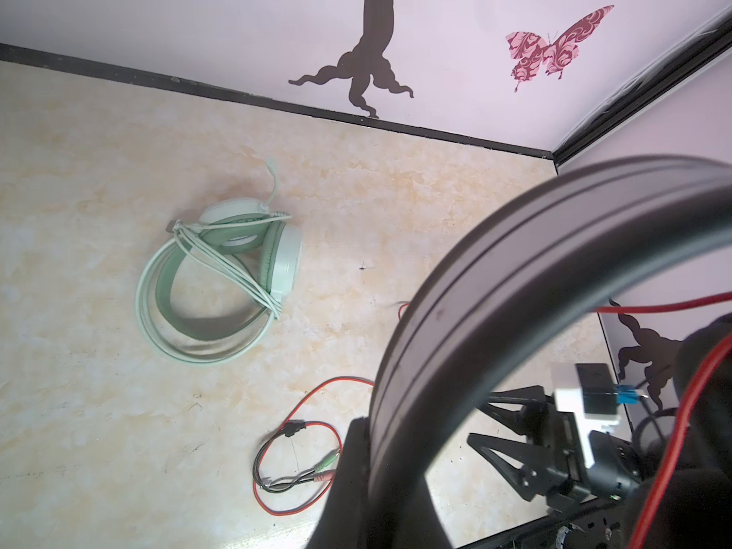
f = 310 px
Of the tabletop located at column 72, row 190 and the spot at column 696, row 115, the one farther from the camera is the spot at column 696, row 115.
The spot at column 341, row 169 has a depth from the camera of 58 cm.
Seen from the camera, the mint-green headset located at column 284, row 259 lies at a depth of 41 cm.
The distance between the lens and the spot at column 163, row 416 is 40 cm.
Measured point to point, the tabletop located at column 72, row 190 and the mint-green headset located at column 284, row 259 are 32 cm apart.
